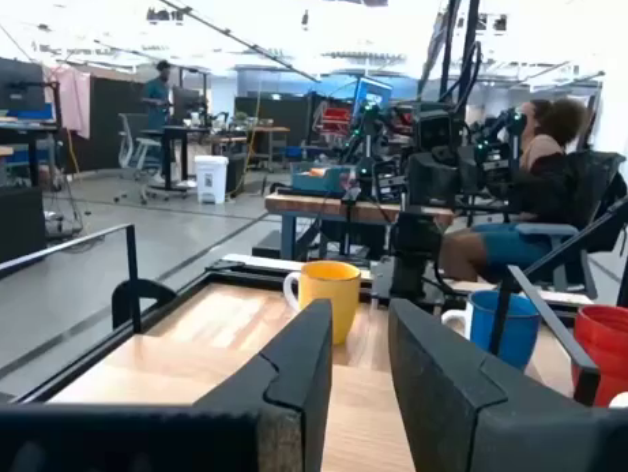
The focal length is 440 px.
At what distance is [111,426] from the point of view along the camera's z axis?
0.036 m

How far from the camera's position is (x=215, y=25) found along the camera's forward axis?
17.210 feet

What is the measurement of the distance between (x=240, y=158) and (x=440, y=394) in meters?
5.641

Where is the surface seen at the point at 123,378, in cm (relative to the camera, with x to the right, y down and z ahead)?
(-19.1, 14.3, 44.2)

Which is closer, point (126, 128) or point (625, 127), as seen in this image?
point (625, 127)

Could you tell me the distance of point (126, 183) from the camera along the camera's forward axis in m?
5.882

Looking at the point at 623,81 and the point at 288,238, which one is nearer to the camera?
the point at 288,238

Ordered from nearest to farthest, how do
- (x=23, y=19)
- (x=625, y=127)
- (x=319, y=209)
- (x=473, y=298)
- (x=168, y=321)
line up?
(x=473, y=298) → (x=168, y=321) → (x=319, y=209) → (x=625, y=127) → (x=23, y=19)

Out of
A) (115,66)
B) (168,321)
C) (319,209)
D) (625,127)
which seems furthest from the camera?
(115,66)

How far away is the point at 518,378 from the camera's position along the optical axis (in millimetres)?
65

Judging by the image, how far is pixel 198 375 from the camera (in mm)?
454

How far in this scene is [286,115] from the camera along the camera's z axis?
5.487 meters

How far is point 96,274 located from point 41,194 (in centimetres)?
76.5

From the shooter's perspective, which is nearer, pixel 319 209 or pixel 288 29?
pixel 319 209

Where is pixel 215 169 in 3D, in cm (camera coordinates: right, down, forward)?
(-116.3, -78.5, 529.7)

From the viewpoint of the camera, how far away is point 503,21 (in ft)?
14.871

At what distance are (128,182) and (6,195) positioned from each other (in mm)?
2969

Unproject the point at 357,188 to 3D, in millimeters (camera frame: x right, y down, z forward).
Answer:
(189, -203, 1911)

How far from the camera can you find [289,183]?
6.770 ft

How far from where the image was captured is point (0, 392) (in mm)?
1907

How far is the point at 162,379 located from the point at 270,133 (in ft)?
17.273

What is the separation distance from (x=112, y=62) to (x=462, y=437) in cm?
643.9

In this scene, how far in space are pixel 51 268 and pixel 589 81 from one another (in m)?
5.329
